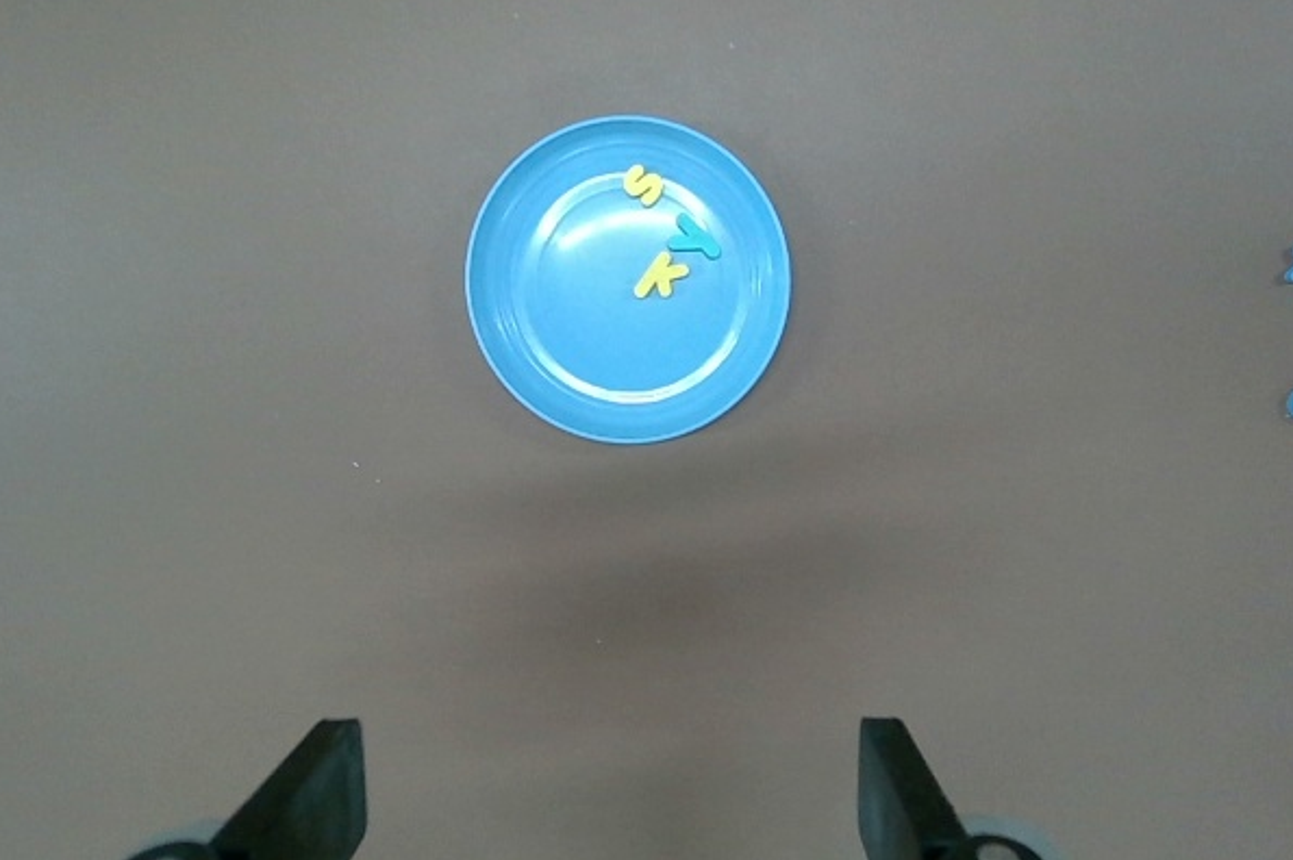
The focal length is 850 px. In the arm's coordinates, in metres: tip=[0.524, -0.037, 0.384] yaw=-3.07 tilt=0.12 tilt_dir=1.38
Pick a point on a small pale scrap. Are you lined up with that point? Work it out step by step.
Small pale scrap: at (663, 270)
Spot straight below the gripper: (669, 399)
Gap right in the image: about -0.001 m
Gap up in the image: about 0.081 m
Image right, in the arm's axes = (cos(yaw), sin(yaw)) = (cos(-3.07), sin(-3.07)) = (-0.997, -0.072)
Image up, in the arm's axes = (-sin(yaw), cos(yaw)) = (0.072, -0.997)
Move = gap right * image right + gap up * image up = -0.001 * (-0.997, -0.072) + 0.081 * (0.072, -0.997) = (0.007, -0.081) m
Target = tip + move = (0.524, -0.037) + (0.007, -0.081) = (0.531, -0.118) m
Length of the move = sqrt(0.007^2 + (-0.081)^2) = 0.081 m
Lined up (within 0.02 m)? 0.081 >= 0.02, so no
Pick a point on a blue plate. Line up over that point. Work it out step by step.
Blue plate: at (629, 302)
Spot straight below the gripper: (669, 399)
Gap right in the image: about -0.024 m
Gap up in the image: about 0.061 m
Image right, in the arm's axes = (cos(yaw), sin(yaw)) = (cos(-3.07), sin(-3.07)) = (-0.997, -0.072)
Image up, in the arm's axes = (-sin(yaw), cos(yaw)) = (0.072, -0.997)
Move = gap right * image right + gap up * image up = -0.024 * (-0.997, -0.072) + 0.061 * (0.072, -0.997) = (0.028, -0.059) m
Target = tip + move = (0.524, -0.037) + (0.028, -0.059) = (0.552, -0.096) m
Length of the move = sqrt(0.028^2 + (-0.059)^2) = 0.065 m
Already lined up (within 0.02 m)? 0.065 >= 0.02, so no
